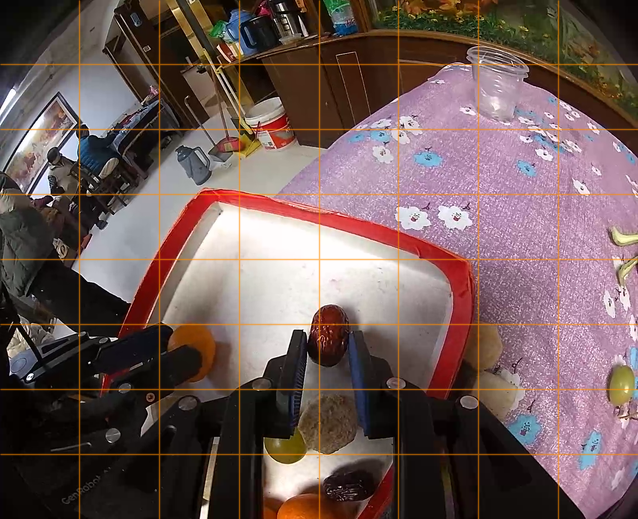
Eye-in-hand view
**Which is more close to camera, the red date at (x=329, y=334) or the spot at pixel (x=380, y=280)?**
red date at (x=329, y=334)

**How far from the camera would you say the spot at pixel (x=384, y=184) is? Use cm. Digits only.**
19.1

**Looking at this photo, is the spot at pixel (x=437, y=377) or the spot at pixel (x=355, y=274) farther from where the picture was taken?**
spot at pixel (x=355, y=274)

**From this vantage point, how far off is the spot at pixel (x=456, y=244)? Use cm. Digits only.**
15.2

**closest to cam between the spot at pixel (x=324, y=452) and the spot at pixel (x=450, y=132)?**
spot at pixel (x=324, y=452)

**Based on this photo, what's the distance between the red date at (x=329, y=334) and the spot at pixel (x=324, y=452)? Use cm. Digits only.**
6.0

